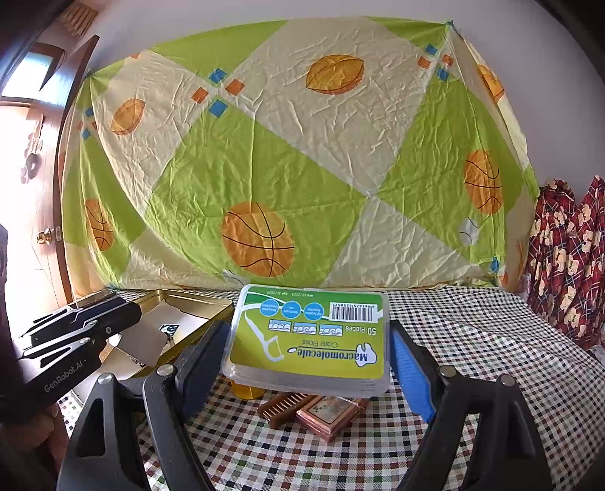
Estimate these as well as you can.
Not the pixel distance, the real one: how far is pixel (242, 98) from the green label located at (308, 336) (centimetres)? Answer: 51.4 centimetres.
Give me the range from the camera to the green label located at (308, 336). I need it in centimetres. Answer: 10.0 centimetres.
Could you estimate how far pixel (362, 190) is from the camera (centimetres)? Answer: 44.1 centimetres.
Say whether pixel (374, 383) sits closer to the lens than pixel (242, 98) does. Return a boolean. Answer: True
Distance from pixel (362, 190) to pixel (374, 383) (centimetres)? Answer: 41.3 centimetres.
